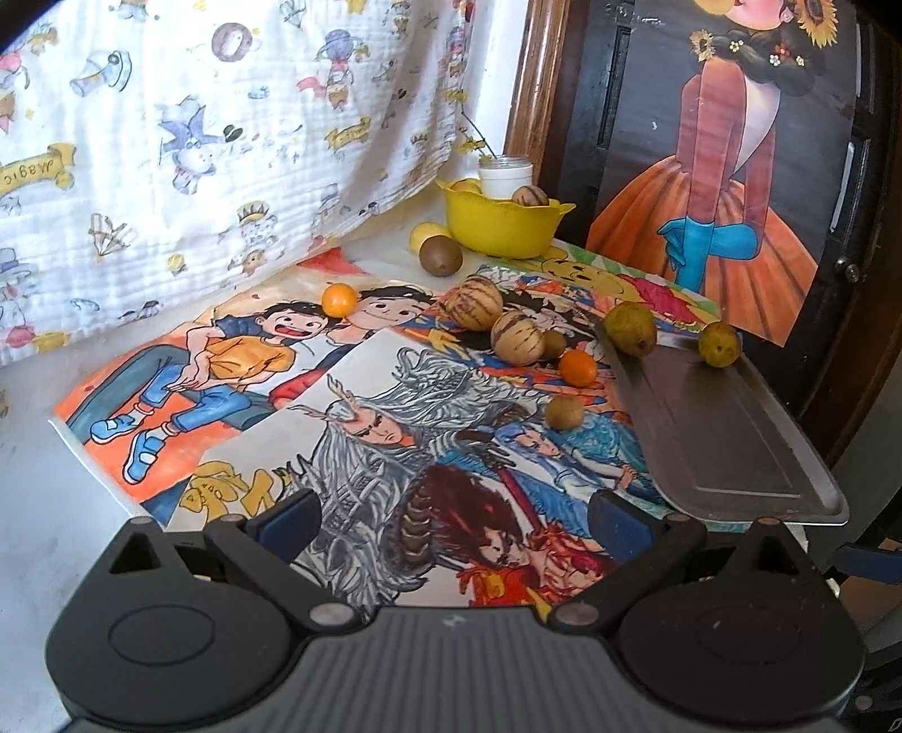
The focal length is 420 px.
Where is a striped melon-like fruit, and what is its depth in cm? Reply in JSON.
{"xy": [518, 342], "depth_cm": 33.4}
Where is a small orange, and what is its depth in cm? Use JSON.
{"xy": [578, 367], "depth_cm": 33.8}
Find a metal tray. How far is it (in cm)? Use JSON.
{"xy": [725, 451], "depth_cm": 29.4}
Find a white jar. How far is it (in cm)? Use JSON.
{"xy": [502, 174], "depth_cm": 54.7}
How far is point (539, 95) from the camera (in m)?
0.61
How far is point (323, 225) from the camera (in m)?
0.40
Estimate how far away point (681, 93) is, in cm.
65.4
